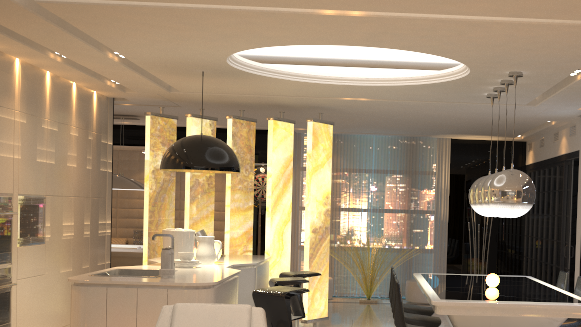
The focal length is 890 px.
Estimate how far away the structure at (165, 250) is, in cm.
681.8
